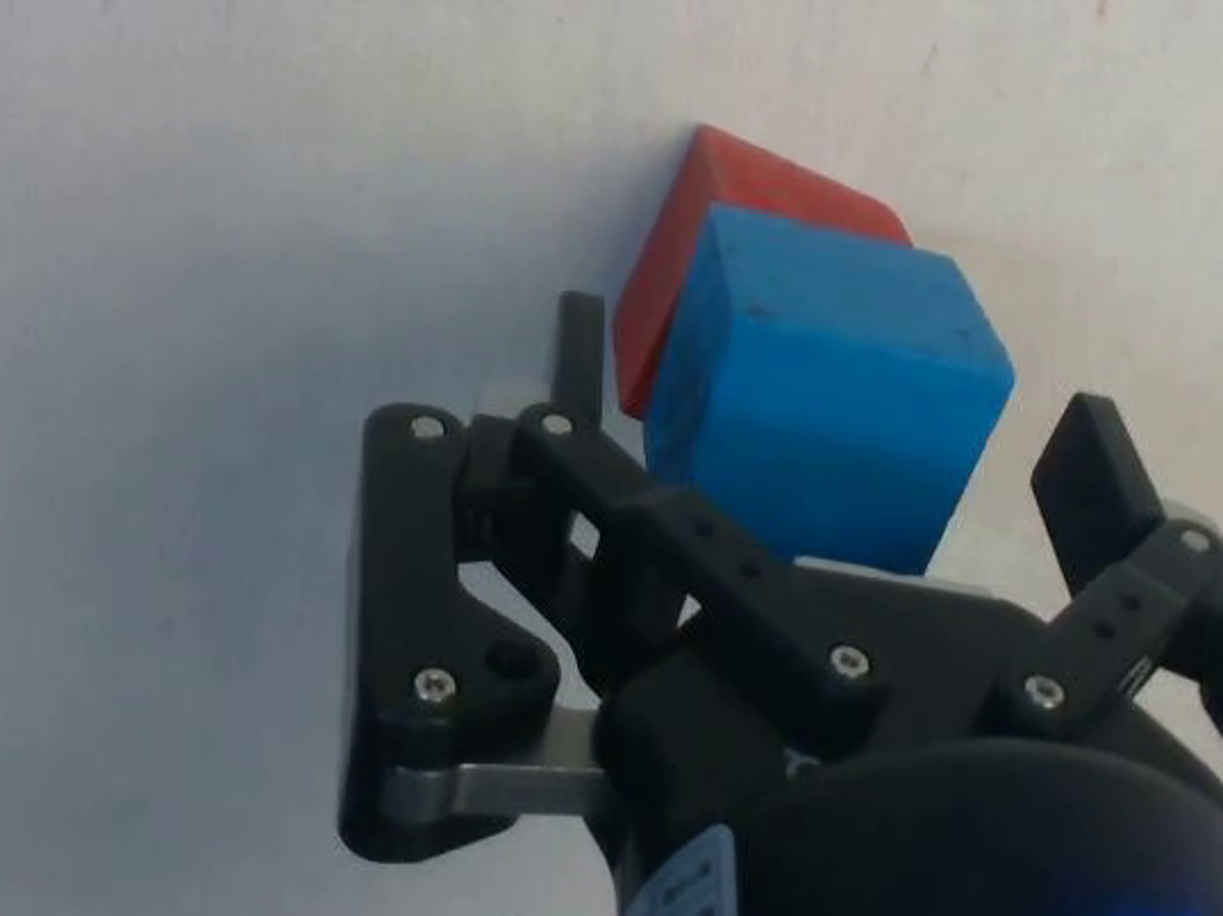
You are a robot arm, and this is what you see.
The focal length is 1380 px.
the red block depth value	0.277 meters.
